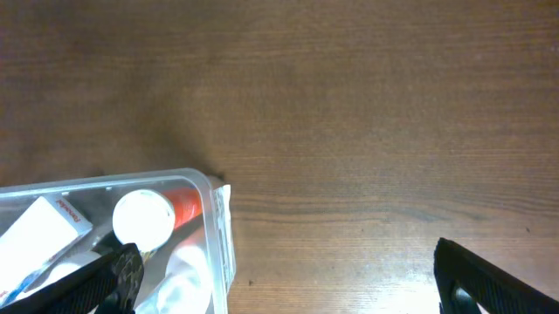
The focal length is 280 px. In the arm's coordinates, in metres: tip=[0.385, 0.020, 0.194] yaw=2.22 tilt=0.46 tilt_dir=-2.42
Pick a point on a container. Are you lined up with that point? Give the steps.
Container: pixel (93, 194)
Going straight down, the gripper lands at: (284, 195)
Offset right in the image: about -0.208 m
Offset up in the image: about -0.001 m
Image right, in the arm's axes = (cos(yaw), sin(yaw)) = (cos(2.22), sin(2.22)) = (-0.605, 0.797)
Image up, in the arm's axes = (-sin(yaw), cos(yaw)) = (-0.797, -0.605)
Move = offset right * image right + offset up * image up = -0.208 * (-0.605, 0.797) + (-0.001) * (-0.797, -0.605) = (0.127, -0.165) m
New position = tip + move = (0.385, 0.020) + (0.127, -0.165) = (0.512, -0.145) m
Length of the move = sqrt(0.127^2 + (-0.165)^2) = 0.208 m
Lined up (within 0.02 m)? 0.208 >= 0.02, so no
